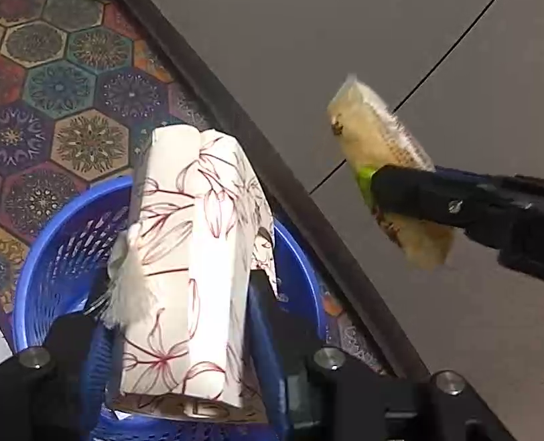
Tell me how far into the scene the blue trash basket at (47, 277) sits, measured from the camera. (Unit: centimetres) It's 30.1 centimetres away.
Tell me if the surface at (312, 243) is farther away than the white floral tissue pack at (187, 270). yes
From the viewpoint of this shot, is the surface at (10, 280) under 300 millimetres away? no
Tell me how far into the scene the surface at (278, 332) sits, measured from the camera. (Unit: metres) 0.098 metres from the camera.
